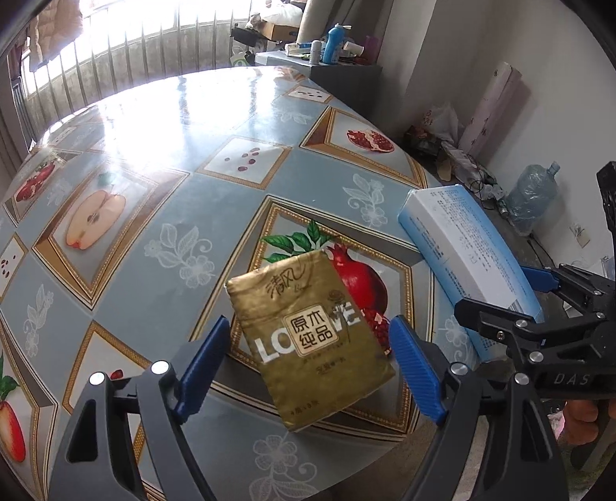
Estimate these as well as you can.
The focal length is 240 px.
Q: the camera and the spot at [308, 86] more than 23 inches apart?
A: No.
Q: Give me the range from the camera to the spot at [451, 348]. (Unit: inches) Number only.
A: 5.1
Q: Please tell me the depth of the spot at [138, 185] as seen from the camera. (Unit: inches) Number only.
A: 6.7
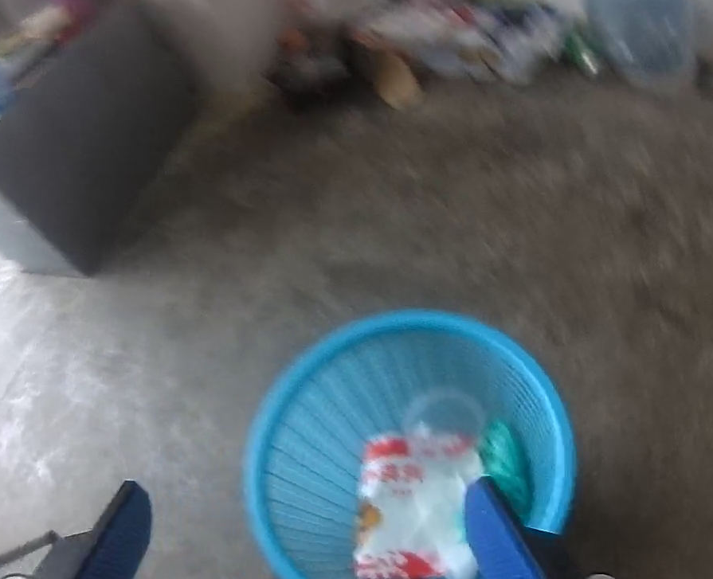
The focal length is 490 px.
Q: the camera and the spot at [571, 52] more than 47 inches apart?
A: No.
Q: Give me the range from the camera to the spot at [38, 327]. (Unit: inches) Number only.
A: 35.9
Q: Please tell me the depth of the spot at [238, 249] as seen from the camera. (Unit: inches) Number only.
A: 33.4
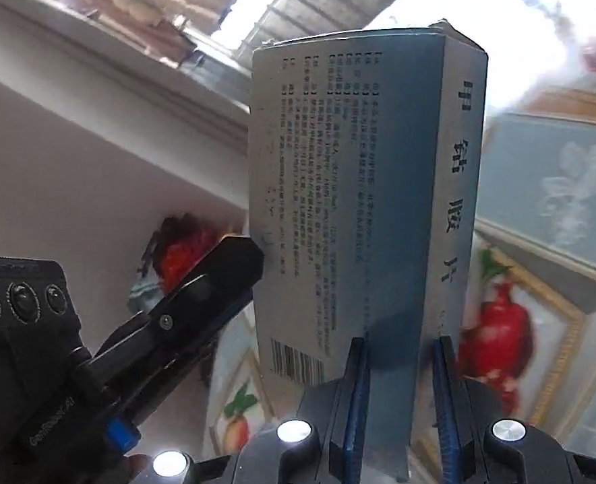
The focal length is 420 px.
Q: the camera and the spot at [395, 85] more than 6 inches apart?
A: No.
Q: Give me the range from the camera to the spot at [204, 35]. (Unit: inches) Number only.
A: 74.6
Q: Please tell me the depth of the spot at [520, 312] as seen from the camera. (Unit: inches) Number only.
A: 7.6
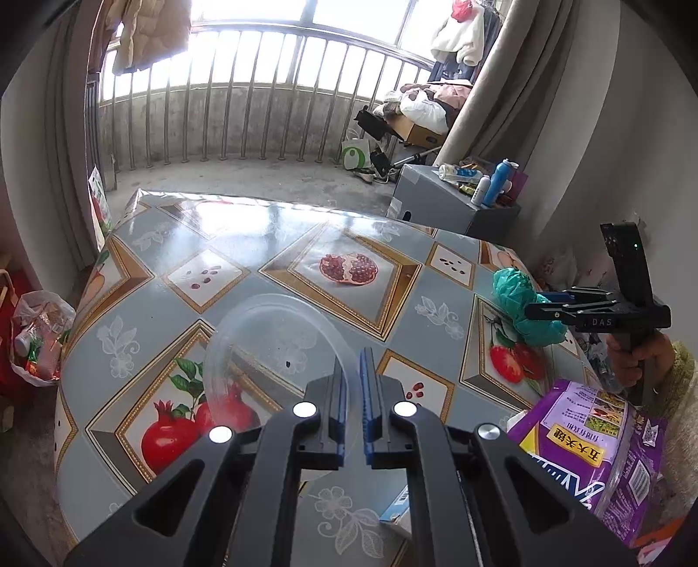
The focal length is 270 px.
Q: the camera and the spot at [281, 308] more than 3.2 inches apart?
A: Yes.
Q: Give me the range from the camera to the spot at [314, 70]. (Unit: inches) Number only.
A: 53.8
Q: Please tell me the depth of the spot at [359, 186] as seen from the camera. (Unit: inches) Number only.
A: 67.0
